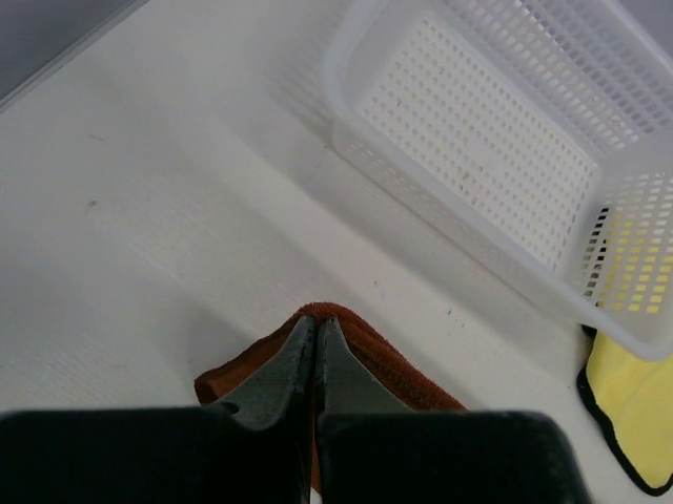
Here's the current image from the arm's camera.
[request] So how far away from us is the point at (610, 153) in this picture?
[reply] 44.7 cm
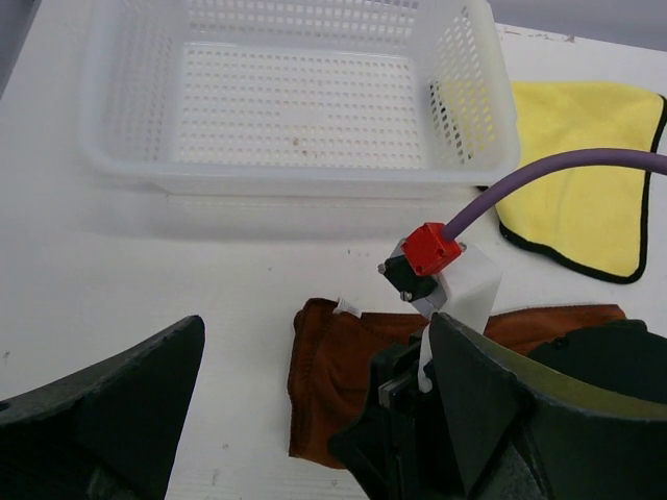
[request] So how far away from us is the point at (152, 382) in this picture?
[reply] 10.5 cm
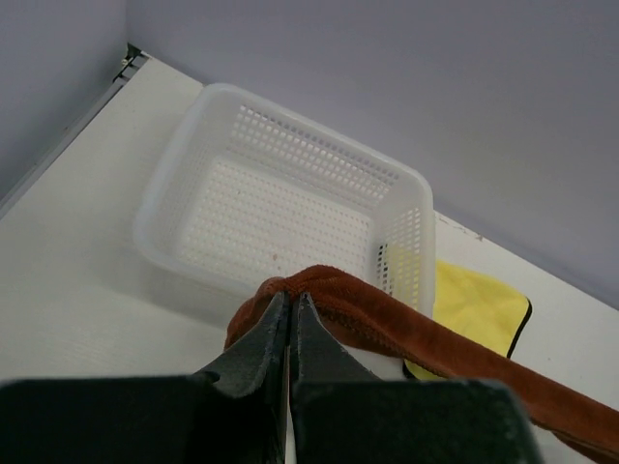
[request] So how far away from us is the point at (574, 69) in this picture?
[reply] 45.7 cm
